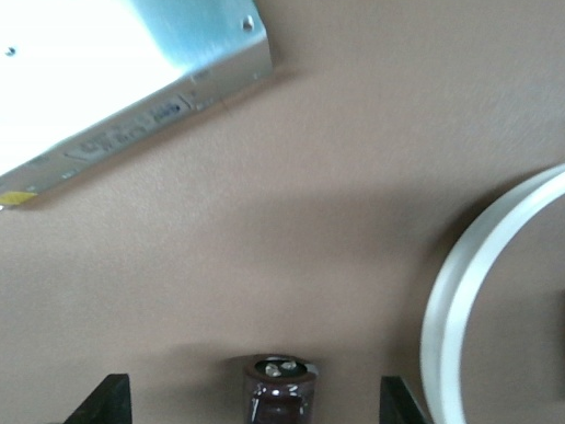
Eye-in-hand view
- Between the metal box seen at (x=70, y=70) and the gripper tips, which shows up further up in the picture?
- the metal box seen at (x=70, y=70)
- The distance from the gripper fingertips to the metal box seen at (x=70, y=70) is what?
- 0.134 meters
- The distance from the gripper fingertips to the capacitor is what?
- 0.013 meters
